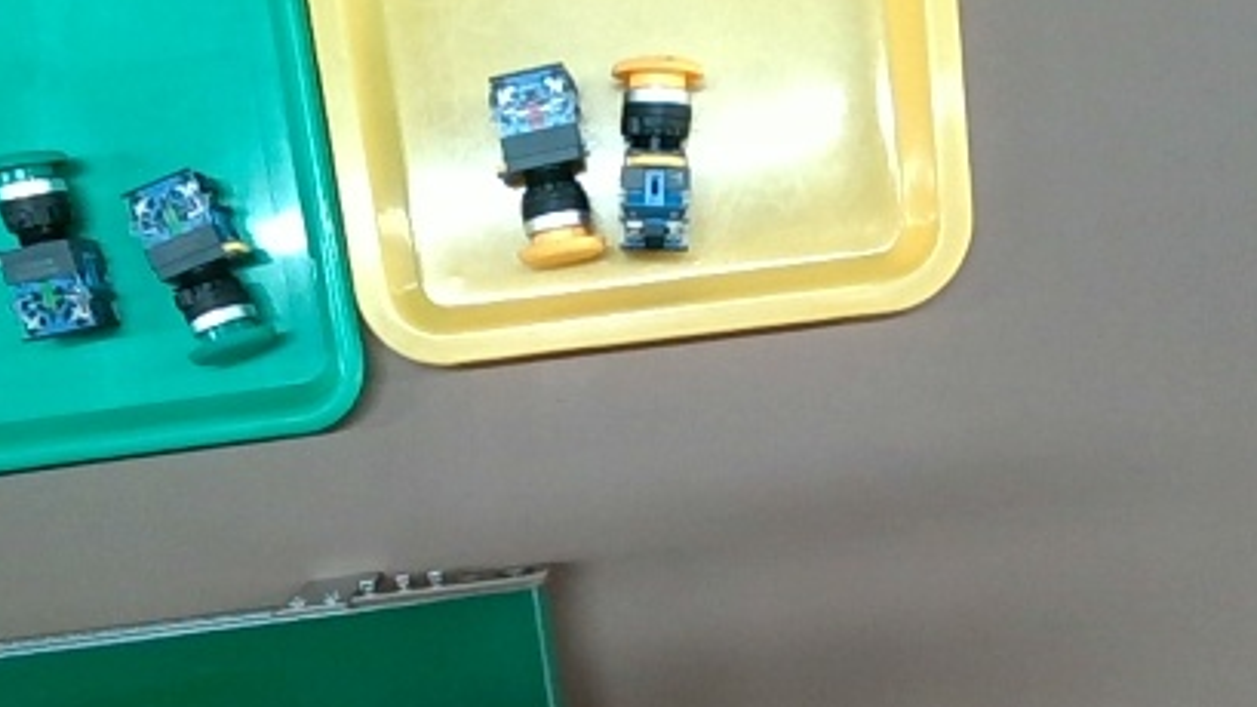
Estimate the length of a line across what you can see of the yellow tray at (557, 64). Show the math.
Physical size ≈ 26.5 cm
Edges: (323, 82), (957, 35)
Apparent size = √((957 - 323)² + (82 - 35)²) = 636 px
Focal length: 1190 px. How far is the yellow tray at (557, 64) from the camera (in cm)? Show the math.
Depth = focal length × physical size / apparent size = 1190 × 26.5 / 636 = 49.6 cm
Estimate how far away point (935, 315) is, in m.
0.534
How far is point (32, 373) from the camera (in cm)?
54.7
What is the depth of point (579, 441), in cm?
54.8
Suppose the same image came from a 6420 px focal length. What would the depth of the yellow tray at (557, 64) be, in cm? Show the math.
Depth = focal length × physical size / apparent size = 6420 × 26.5 / 636 = 267.5 cm
